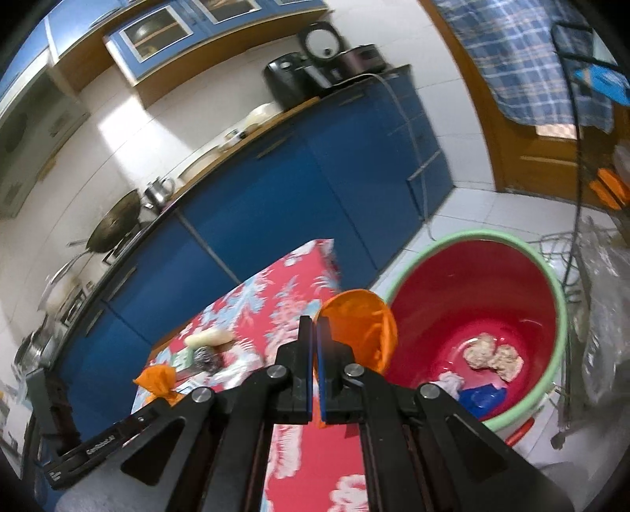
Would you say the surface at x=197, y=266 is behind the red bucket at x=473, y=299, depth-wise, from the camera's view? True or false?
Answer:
True
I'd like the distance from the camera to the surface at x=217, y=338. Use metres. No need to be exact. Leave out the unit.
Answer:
0.35
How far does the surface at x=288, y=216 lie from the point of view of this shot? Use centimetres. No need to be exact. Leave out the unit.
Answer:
80
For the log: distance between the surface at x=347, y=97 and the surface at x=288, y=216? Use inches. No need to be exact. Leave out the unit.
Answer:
21
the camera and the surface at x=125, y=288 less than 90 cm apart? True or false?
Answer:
True
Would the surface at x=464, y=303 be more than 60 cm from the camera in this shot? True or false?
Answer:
False
